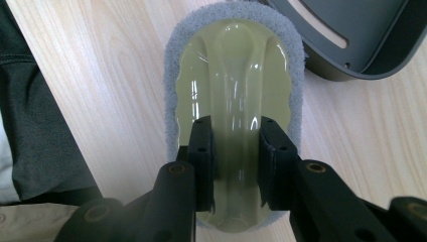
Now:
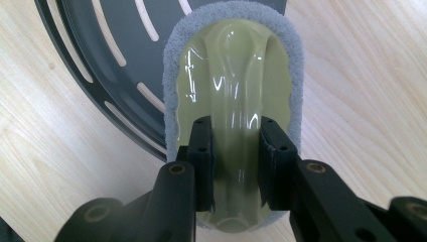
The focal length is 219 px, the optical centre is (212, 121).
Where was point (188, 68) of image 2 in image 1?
moved
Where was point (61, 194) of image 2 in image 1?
[111, 46]
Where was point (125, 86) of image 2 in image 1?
out of view
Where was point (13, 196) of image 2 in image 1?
[54, 32]
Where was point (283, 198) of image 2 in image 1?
on the gripper
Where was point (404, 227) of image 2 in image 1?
on the gripper
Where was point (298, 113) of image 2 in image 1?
moved
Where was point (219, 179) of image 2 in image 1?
moved
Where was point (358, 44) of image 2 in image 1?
out of view
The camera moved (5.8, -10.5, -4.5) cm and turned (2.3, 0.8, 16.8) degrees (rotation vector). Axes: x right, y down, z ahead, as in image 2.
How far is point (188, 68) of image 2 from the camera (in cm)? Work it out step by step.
Match in image 1: it moved, so can't triangulate
Depth by eye ~ 10.4 cm
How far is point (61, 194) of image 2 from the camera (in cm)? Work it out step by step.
Match in image 1: (111, 46)
Lens distortion: small
Without the rotation = (111, 46) rotated by (-2.3, -0.8, -16.8) degrees = (92, 88)
Disparity in y = 88 - 194 = -106 px
Pixels from centre = 88 - 121 = -33 px
Depth = (focal length * move down - pixels from centre * move ahead) / disparity = (219 * (-10.5) - (-33) * (-4.5)) / (-106) = (-2299.5 - 148.5) / (-106) = -2448 / (-106) = 23.1 cm
